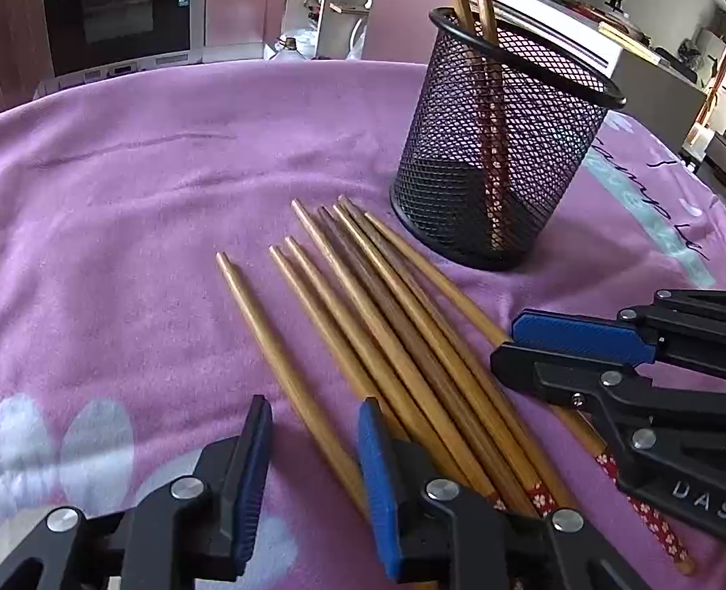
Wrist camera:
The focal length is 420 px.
What is the Euclidean distance between the kitchen oven near [120, 2] and the spot at pixel [194, 439], in cm? Answer: 225.1 centimeters
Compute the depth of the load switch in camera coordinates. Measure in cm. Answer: load switch not found
In this picture, how far from the camera is the spot at pixel [266, 276], in cm? Answer: 15.9 centimeters
